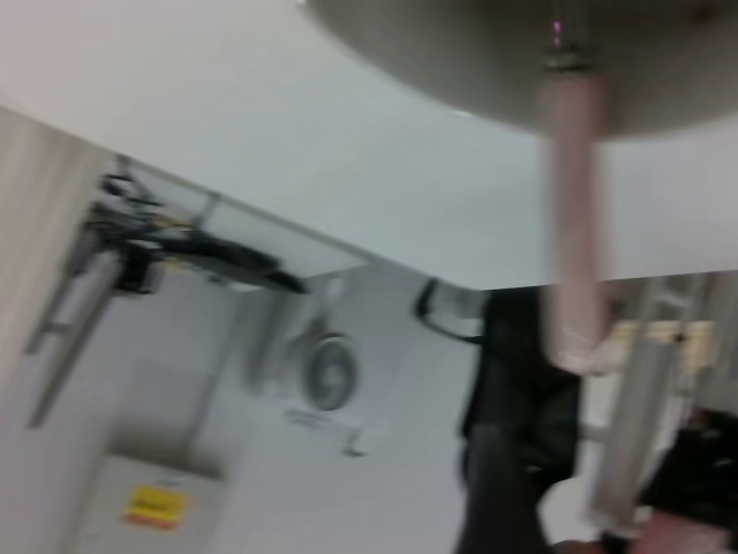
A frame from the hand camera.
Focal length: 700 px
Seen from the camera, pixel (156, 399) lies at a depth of two hundred thirty-seven centimetres.
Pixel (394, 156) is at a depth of forty-two centimetres.
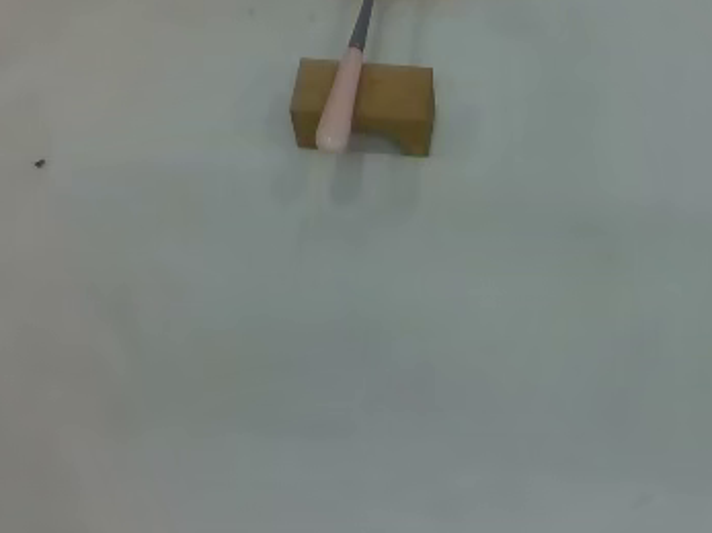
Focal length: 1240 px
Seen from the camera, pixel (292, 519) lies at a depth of forty-eight centimetres.
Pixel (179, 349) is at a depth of fifty-two centimetres.
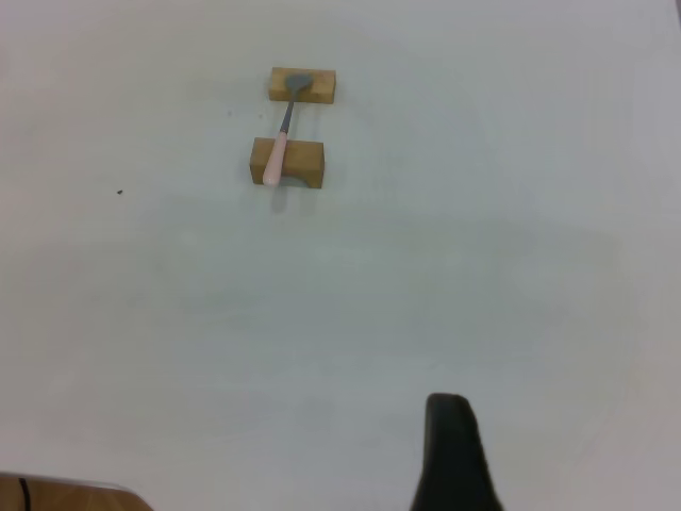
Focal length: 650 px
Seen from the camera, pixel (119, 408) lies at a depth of forty-seven centimetres.
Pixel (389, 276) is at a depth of fifty-three centimetres.
